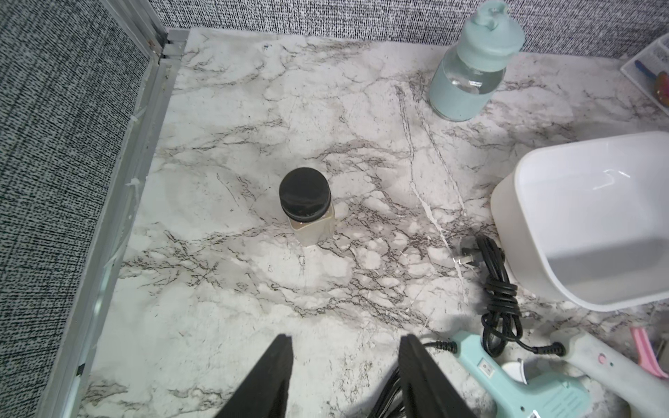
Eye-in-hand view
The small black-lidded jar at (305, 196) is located 11.8 cm from the end effector's fingertips.
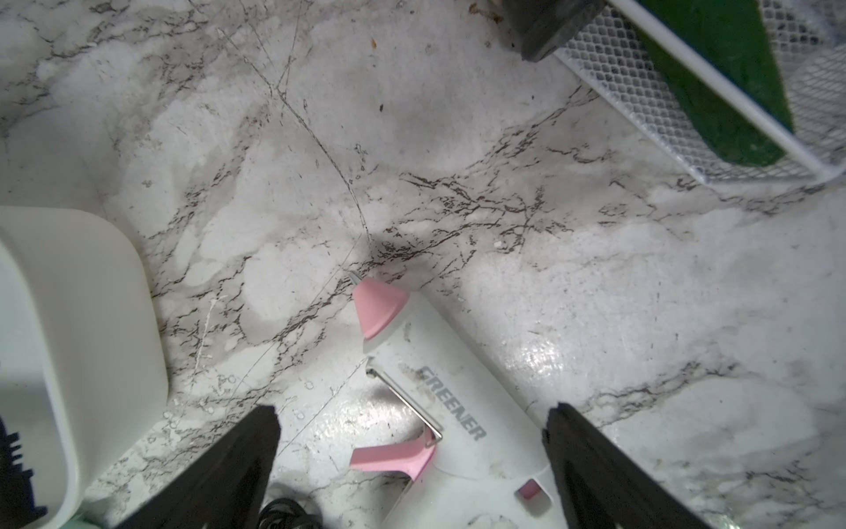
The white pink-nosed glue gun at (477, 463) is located 7.4 cm from the end effector's fingertips.
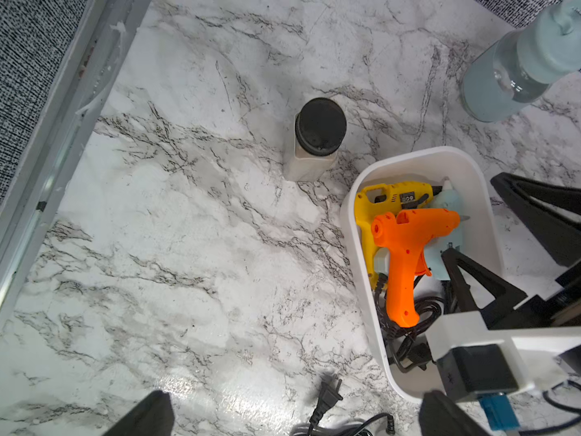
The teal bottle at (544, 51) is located 38.4 cm from the end effector's fingertips.
